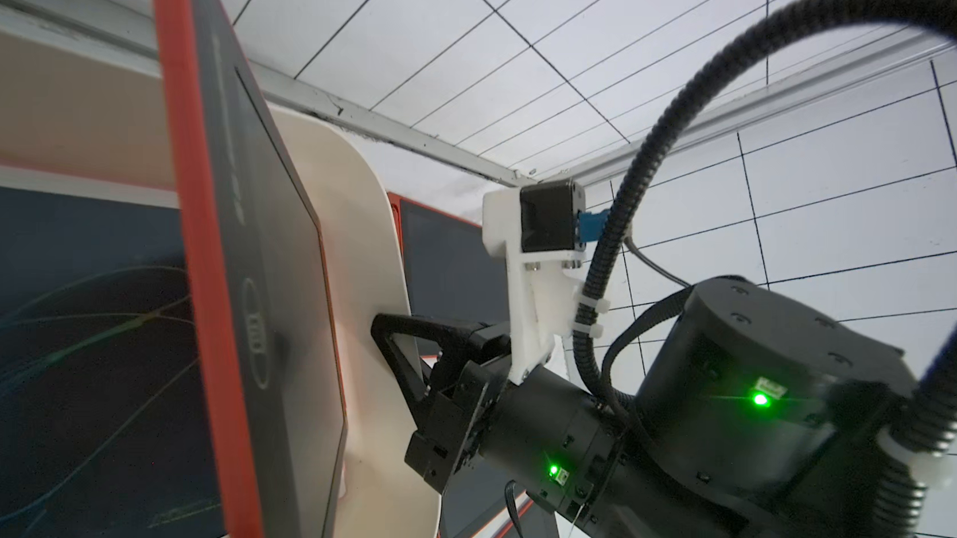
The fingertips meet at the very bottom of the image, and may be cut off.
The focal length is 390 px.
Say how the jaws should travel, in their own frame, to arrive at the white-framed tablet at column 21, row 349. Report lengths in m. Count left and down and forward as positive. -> [+0.168, -0.003, +0.069]
